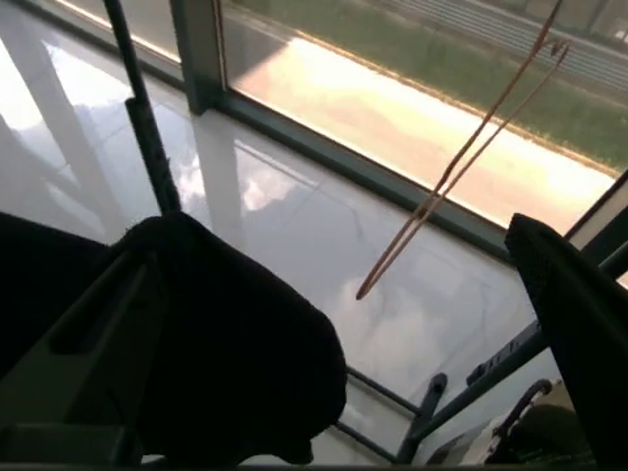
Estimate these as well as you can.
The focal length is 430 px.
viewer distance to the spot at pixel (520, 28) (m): 1.03
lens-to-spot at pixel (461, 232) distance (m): 1.49
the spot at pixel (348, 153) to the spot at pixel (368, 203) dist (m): 0.22
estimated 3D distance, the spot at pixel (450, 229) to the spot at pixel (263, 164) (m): 0.74
